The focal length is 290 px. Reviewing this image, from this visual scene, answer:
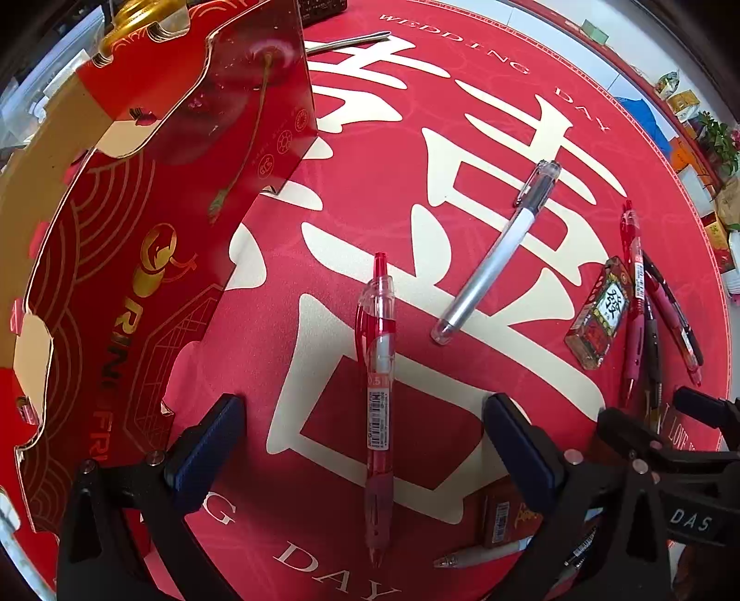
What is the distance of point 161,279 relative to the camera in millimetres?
76

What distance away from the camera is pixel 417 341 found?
0.374ft

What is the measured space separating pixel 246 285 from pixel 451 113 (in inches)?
6.02

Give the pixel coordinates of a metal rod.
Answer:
[351,41]

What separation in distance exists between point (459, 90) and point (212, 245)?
0.18 m

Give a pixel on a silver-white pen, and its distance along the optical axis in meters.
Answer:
[495,258], 0.117 meters

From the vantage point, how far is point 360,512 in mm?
103

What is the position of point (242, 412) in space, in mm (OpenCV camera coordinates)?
(-50, 41, 105)

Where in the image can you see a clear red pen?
(379, 370)

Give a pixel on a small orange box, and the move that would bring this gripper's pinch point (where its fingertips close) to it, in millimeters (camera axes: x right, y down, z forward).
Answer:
[503, 513], offset (65, 57, -36)

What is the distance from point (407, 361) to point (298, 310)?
0.162 ft

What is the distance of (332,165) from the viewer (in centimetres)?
12.7

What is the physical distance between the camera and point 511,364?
112 millimetres

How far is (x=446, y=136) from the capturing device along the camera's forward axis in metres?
0.13

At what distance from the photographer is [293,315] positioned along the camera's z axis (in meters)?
0.12

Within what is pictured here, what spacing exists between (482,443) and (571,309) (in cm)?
8.0

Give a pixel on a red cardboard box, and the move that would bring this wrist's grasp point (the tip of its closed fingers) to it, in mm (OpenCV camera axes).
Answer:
(138,258), offset (-65, -51, -68)

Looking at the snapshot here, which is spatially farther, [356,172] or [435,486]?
[356,172]

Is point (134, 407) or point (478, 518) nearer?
point (134, 407)

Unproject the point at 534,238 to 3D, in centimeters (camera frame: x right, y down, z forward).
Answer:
(8.7, -3.8, 12.2)

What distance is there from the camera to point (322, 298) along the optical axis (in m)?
0.12
